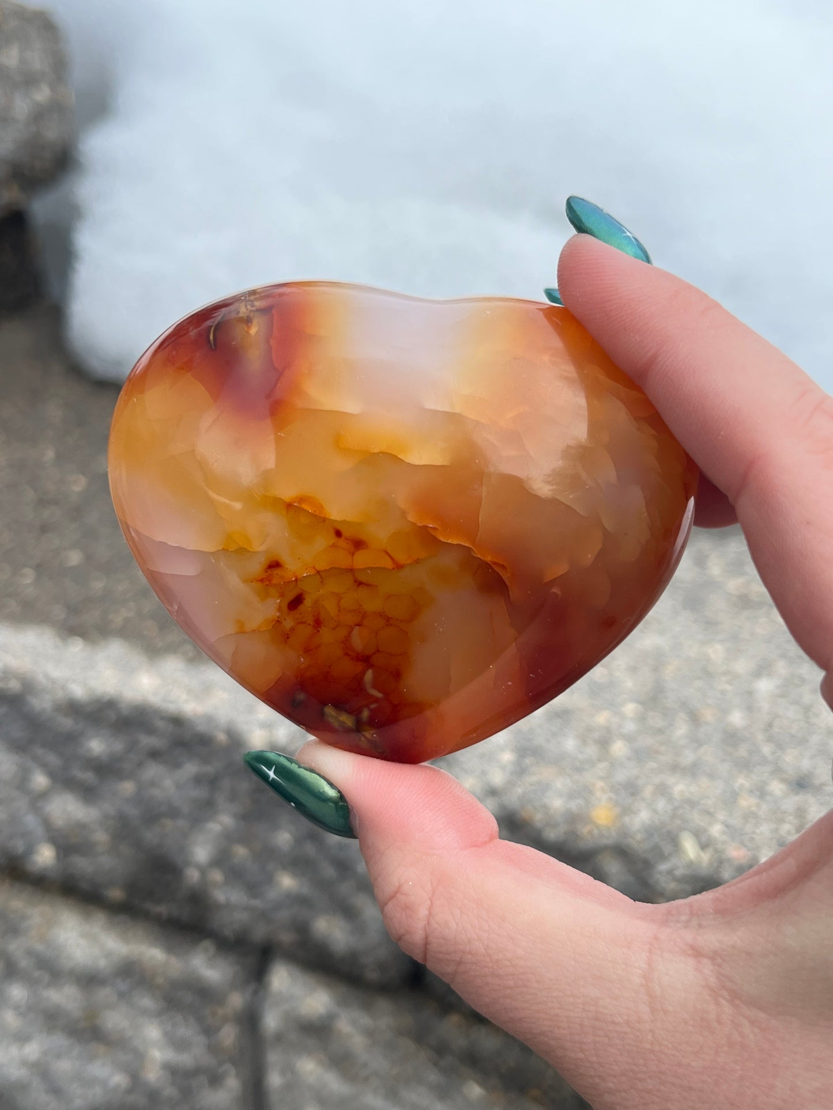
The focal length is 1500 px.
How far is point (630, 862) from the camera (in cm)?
26.2
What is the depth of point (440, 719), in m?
0.19
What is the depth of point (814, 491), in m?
0.17
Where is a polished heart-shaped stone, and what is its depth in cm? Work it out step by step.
Pixel: (398, 504)
Endpoints: (113, 451), (678, 557)
Span in pixels = √((678 - 113)² + (557 - 451)²) = 575 px
Real span ≈ 6.9 cm
Distance = focal length × real span / span in pixels = 1500 × 6.9 / 575 = 18.0 cm
